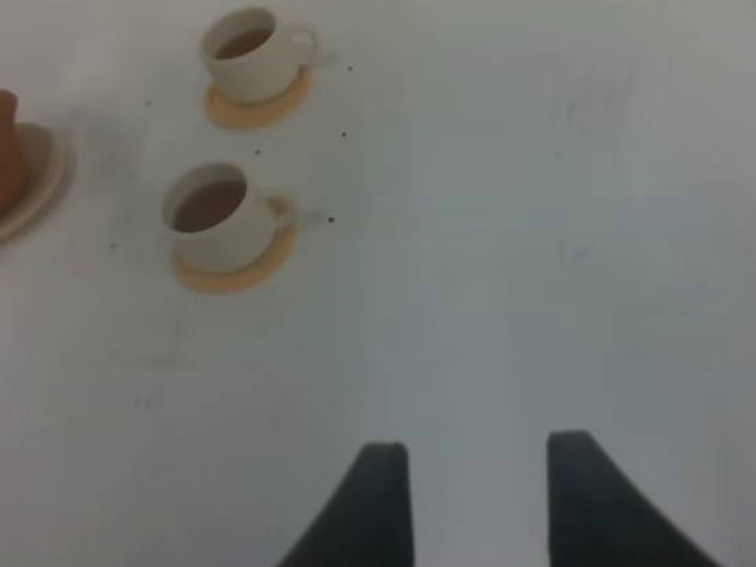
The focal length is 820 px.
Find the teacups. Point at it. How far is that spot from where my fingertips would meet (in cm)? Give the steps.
Where the fingertips would meet: pixel (467, 478), depth ~ 12.0 cm
Teacups: pixel (214, 215), depth ~ 49.7 cm
Forward = object depth - fingertip depth = 49.7 - 12.0 = 37.7 cm
Right of the fingertips ~ -13.7 cm
Down from the fingertips ~ -6.1 cm
Distance = sqrt(forward**2 + right**2 + down**2) = sqrt(37.7**2 + (-13.7)**2 + (-6.1)**2) = 40.6 cm
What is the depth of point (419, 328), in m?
0.439
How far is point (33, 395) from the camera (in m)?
0.462
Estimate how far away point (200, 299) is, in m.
0.479
